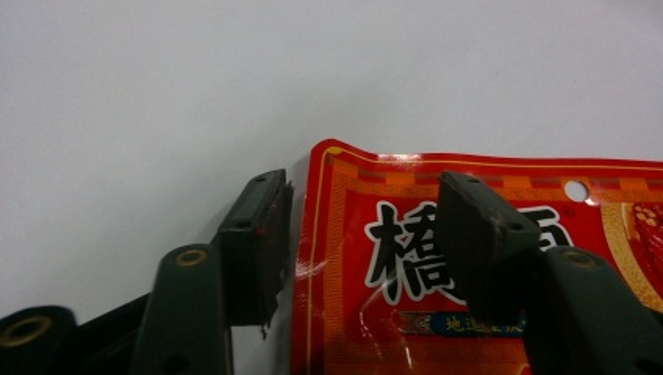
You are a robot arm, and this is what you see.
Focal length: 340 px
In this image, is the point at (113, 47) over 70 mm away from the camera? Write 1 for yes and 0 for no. 1
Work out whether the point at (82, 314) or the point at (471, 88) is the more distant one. The point at (471, 88)
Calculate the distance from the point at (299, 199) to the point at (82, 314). 72 mm
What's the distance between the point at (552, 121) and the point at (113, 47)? 178 mm
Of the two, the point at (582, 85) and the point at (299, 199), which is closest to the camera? The point at (299, 199)
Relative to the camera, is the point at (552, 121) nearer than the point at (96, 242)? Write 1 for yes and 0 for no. 0
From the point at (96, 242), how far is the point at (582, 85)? 188 mm
